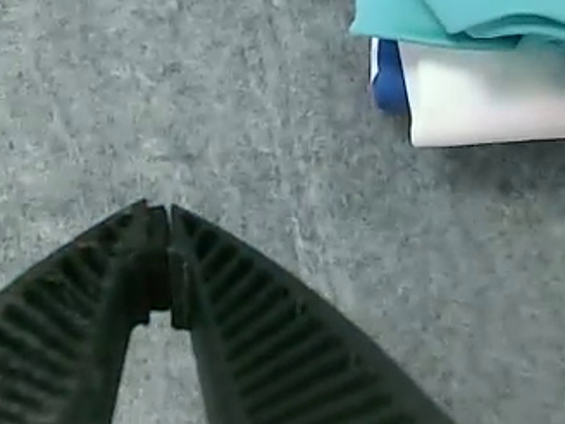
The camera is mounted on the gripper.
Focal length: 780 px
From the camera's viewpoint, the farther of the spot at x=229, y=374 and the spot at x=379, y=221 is the spot at x=379, y=221.
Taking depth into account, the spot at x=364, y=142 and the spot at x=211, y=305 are 16.0 centimeters apart.
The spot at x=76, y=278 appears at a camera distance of 11.3 centimeters.
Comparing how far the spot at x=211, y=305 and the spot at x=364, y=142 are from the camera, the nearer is the spot at x=211, y=305.
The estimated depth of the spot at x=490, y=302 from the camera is 26.5 centimeters.
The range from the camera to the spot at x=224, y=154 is 25.5 centimeters.
